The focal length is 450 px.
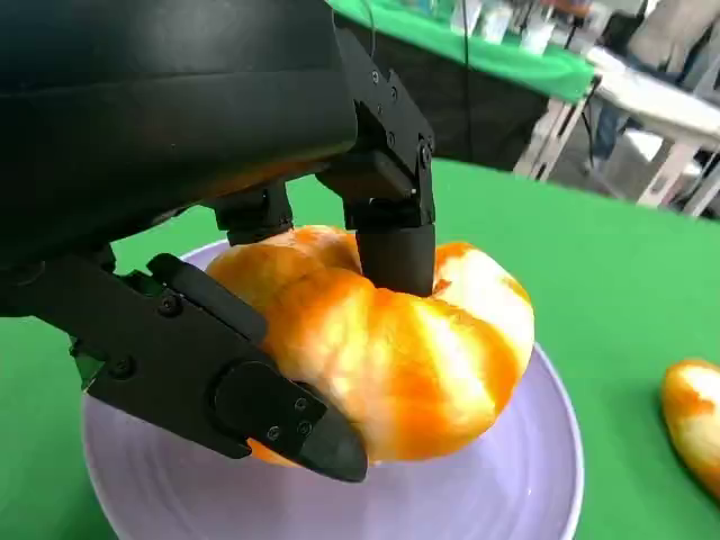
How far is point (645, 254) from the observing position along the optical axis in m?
0.416

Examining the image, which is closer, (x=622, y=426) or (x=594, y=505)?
(x=594, y=505)

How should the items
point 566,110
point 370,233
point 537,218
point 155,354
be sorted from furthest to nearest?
point 566,110 → point 537,218 → point 370,233 → point 155,354

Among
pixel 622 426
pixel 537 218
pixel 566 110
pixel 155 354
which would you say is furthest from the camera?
pixel 566 110

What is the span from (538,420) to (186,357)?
6.69 inches

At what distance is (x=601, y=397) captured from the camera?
24.6 cm

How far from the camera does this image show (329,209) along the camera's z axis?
344mm

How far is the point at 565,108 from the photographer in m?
0.895

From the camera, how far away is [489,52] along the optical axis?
83.5 cm

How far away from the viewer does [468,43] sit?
82.6 cm

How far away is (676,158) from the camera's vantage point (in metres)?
1.040

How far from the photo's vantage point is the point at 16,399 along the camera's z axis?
0.170 meters

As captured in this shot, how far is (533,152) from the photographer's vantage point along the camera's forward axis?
94.9 cm

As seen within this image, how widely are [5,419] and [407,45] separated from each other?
33.05 inches

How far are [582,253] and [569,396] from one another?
0.185m

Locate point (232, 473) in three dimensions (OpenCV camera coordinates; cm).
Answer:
(-4.8, 7.3, 15.8)

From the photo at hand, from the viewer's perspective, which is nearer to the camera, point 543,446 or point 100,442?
point 100,442

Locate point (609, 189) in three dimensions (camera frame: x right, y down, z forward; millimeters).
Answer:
(1133, -384, 2051)

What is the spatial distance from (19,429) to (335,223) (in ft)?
0.723

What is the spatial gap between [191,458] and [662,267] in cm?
42.2

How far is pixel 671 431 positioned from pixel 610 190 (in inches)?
83.12

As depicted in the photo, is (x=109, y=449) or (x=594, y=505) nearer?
(x=109, y=449)

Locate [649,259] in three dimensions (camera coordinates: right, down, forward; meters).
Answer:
(0.265, -0.012, 0.411)
